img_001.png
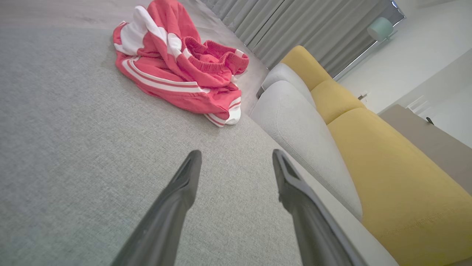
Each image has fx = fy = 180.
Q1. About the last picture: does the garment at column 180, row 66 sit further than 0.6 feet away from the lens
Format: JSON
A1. {"answer": true}

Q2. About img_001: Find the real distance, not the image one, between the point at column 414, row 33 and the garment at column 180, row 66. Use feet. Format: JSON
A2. {"answer_ft": 10.7}

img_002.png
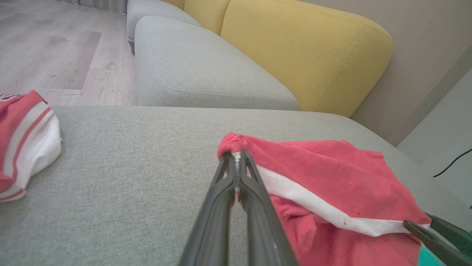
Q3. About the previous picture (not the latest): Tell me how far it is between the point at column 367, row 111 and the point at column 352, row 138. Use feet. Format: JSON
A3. {"answer_ft": 1.1}

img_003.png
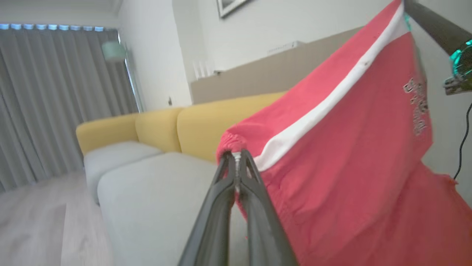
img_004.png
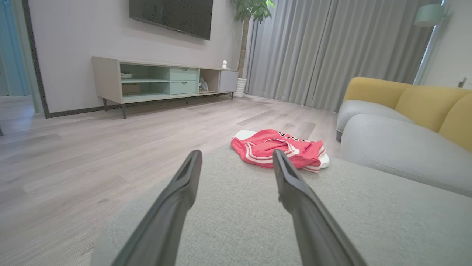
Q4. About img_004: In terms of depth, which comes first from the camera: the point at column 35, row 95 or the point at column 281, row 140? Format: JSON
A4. {"answer": "point at column 281, row 140"}

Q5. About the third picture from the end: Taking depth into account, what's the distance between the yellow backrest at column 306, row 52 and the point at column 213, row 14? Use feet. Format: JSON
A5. {"answer_ft": 3.7}

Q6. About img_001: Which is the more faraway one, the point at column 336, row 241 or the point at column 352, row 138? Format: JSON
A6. {"answer": "point at column 352, row 138"}

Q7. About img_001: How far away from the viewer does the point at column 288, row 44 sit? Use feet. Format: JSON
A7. {"answer_ft": 10.5}

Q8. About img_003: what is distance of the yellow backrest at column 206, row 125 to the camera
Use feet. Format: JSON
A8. {"answer_ft": 3.6}

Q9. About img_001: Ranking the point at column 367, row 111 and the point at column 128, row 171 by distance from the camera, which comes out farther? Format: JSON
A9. {"answer": "point at column 367, row 111"}

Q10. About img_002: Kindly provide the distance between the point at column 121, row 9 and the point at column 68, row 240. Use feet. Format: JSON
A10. {"answer_ft": 11.5}

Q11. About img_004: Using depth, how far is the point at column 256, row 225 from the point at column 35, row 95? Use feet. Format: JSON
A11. {"answer_ft": 6.8}

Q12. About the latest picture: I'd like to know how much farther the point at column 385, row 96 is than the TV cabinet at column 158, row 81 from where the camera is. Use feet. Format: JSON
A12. {"answer_ft": 1.4}

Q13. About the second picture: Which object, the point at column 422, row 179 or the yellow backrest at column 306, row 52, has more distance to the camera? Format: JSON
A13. {"answer": "yellow backrest at column 306, row 52"}

